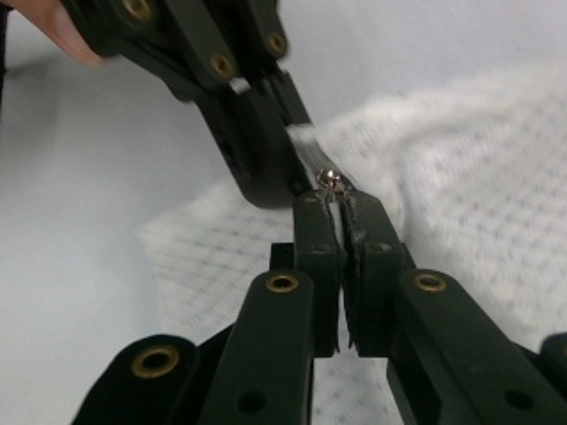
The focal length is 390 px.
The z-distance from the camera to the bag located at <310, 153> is 10.2 centimetres.
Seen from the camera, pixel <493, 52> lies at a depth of 16.4 centimetres.
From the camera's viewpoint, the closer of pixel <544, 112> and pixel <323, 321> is pixel <323, 321>.
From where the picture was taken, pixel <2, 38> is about 25.7 centimetres away.
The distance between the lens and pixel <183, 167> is 17.5 centimetres.
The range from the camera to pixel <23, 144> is 20.8 centimetres.
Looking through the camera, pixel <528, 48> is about 16.0 centimetres away.
